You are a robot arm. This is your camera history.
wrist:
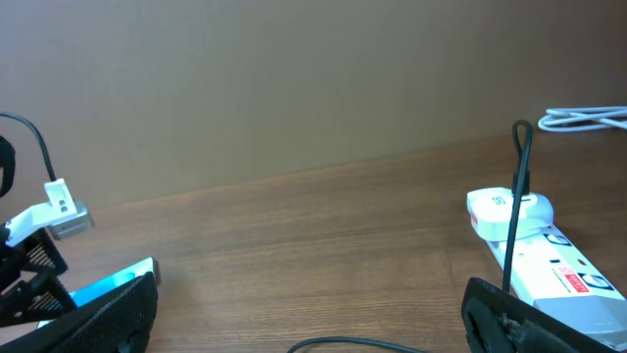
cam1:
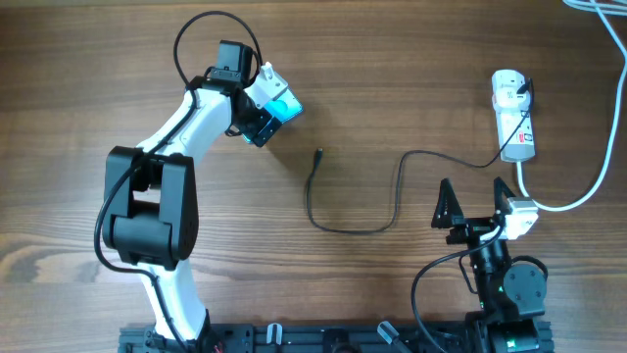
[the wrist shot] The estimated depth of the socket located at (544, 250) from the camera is 11.5 inches.
